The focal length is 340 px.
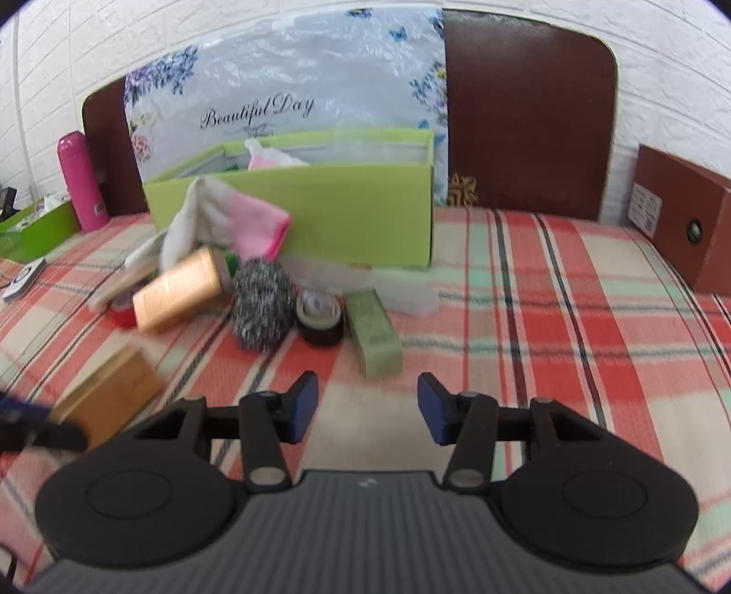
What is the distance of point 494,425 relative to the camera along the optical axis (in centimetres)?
7.5

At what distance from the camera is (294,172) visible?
24.1 cm

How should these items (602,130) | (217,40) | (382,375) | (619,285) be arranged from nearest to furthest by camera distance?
(382,375) < (619,285) < (602,130) < (217,40)

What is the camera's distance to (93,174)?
448mm

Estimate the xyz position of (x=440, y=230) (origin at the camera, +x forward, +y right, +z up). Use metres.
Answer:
(0.331, 0.074, 0.065)

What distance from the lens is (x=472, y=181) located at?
376 millimetres

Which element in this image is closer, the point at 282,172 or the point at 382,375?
the point at 382,375

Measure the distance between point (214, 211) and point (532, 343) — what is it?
0.849ft

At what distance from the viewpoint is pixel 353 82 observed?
335 mm

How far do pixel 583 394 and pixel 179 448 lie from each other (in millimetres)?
203

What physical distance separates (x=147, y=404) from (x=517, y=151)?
42.6 centimetres

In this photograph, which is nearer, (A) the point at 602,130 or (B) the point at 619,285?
(B) the point at 619,285

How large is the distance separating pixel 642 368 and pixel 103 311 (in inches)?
17.97

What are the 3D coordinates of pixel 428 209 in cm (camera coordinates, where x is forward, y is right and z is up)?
(24.2, 4.6, 6.3)

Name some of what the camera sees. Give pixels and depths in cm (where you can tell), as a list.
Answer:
- green tray [32, 231]
- pink flask [82, 183]
- green carton [373, 336]: 18.9 cm
- brown box [685, 229]

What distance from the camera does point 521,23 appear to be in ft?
0.834

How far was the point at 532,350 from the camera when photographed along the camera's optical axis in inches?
7.89

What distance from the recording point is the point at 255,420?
0.077m
